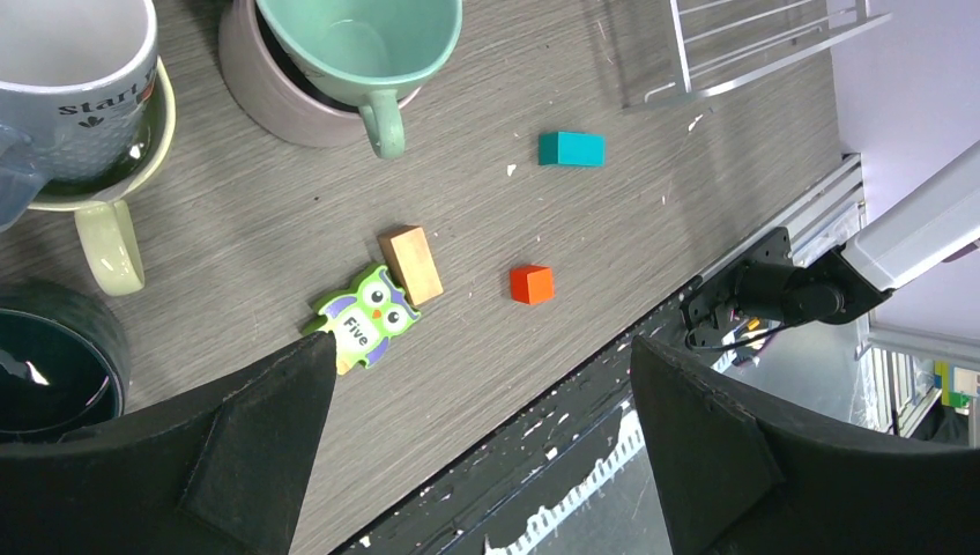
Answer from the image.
Which way should the wrist shift in the image, right or left, to go from hovering above the teal block at (566, 149) to hovering above the dark green mug?
Left
A vertical partition drawn in the image halfway between the brown block at (402, 242) and the teal block at (566, 149) splits the picture in two. Which part holds the brown block at (402, 242): left or right?
Left
To move the dark green mug off the picture by the shortest route, should it be slid right or left?
Left
Would a stick that only spans the distance from the camera to the teal block at (566, 149) be long enough to touch the dark green mug from the camera?
Yes
